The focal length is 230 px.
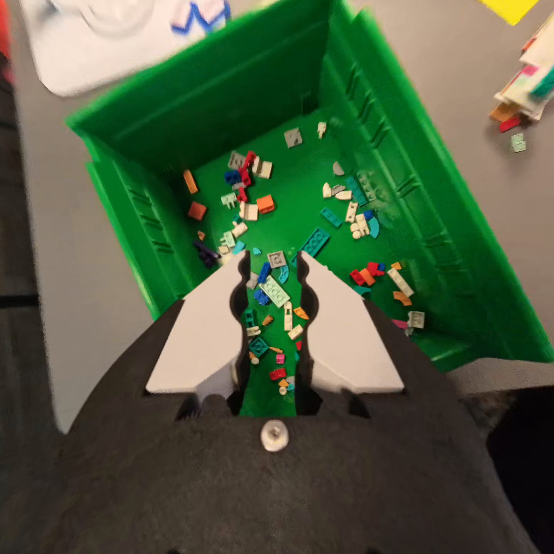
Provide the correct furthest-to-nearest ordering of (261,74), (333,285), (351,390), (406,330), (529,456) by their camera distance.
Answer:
(529,456)
(406,330)
(261,74)
(333,285)
(351,390)

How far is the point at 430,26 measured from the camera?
9.49 inches

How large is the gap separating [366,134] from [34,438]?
1.66m

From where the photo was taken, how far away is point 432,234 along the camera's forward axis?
0.579 feet

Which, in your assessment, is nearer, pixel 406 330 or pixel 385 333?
pixel 385 333

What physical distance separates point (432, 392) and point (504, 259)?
126 mm

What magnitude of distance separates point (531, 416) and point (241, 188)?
1.479 feet

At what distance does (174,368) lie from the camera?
6.8 centimetres

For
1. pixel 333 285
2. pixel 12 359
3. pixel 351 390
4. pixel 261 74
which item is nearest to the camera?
pixel 351 390

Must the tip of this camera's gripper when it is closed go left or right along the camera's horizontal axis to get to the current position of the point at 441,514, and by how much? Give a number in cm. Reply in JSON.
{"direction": "right", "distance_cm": 2.8}

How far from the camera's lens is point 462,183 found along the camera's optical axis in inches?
5.51

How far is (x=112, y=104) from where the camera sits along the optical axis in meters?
0.16

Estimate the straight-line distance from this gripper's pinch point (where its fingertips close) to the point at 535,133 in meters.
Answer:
0.30

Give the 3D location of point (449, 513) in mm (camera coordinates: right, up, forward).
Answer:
(30, -41, 40)

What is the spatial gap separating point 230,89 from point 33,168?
26.3 cm

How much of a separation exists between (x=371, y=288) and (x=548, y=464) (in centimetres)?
26.7

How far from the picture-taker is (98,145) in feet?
0.57

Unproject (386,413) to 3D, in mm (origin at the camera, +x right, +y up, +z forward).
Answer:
(27, -34, 58)

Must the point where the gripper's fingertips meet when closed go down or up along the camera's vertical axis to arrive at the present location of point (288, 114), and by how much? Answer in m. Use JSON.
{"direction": "up", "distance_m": 0.151}

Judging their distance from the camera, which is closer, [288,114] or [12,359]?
[288,114]

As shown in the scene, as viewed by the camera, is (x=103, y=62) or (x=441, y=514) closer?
(x=441, y=514)

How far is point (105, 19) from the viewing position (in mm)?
262

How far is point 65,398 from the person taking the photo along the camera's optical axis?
0.26m

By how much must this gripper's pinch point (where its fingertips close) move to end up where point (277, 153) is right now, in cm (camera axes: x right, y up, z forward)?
(0.1, 11.7, 9.8)

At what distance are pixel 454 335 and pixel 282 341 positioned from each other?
157 millimetres

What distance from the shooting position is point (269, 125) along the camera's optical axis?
0.791 ft

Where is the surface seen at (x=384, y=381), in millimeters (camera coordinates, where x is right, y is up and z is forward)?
(30, -29, 65)
